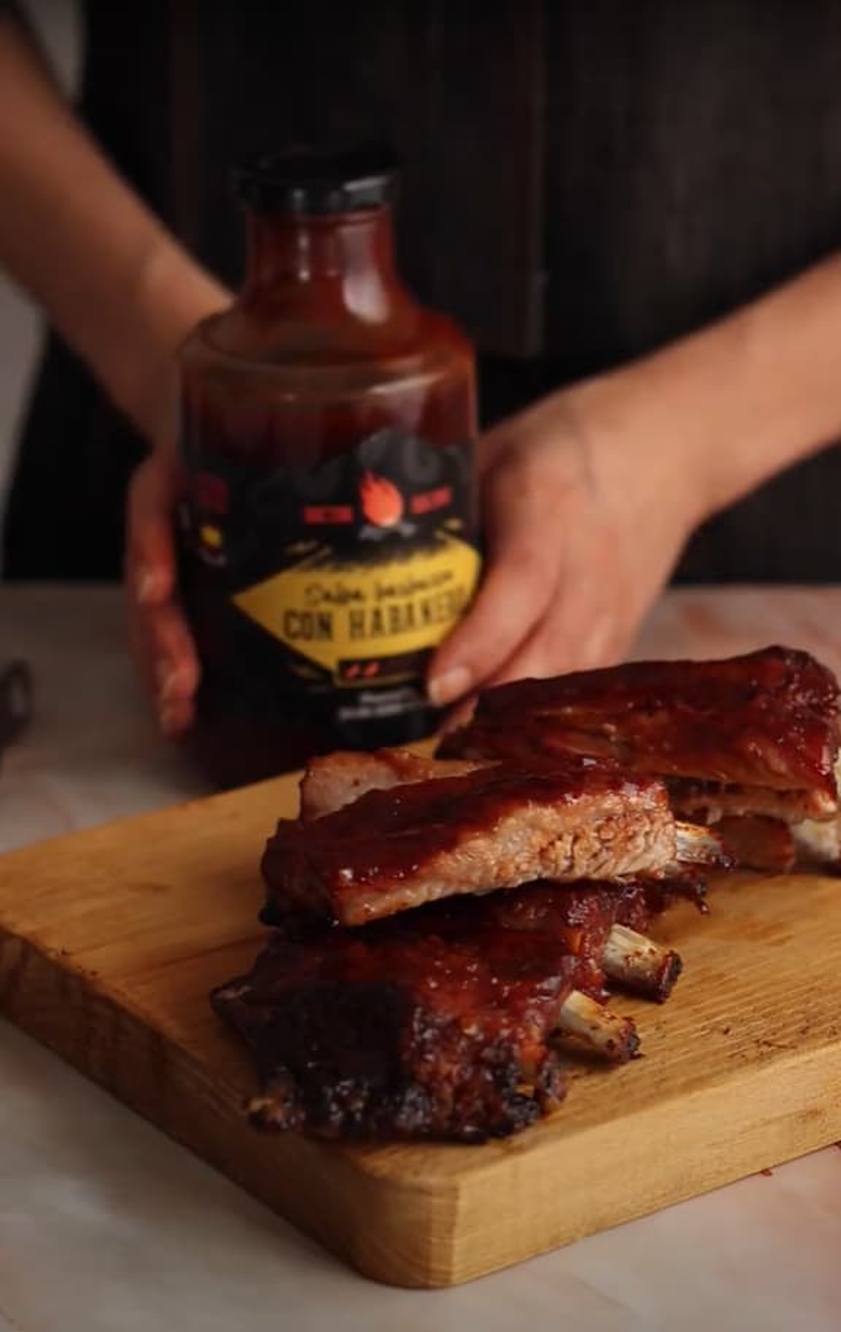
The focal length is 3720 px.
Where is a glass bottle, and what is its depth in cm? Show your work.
Pixel: (321, 477)
Edges: (295, 766), (335, 153)
Span in pixels = √((335 - 295)² + (766 - 153)²) = 614 px
True span ≈ 19.1 cm
Distance from the camera = focal length × true span / span in pixels = 3720 × 19.1 / 614 = 115.7 cm
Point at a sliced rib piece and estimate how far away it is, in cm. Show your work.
Pixel: (446, 1010)
Edges: (257, 1062), (669, 953)
Span in pixels = √((669 - 257)² + (1062 - 953)²) = 426 px
True span ≈ 10.9 cm
Distance from the camera = focal length × true span / span in pixels = 3720 × 10.9 / 426 = 95.2 cm
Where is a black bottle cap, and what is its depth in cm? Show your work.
Pixel: (319, 178)
Edges: (234, 183), (396, 175)
Span in pixels = √((396 - 234)² + (183 - 175)²) = 162 px
True span ≈ 5.0 cm
Distance from the camera = focal length × true span / span in pixels = 3720 × 5.0 / 162 = 114.8 cm
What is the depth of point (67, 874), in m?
1.086
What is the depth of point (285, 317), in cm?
115.6
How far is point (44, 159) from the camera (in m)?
1.380
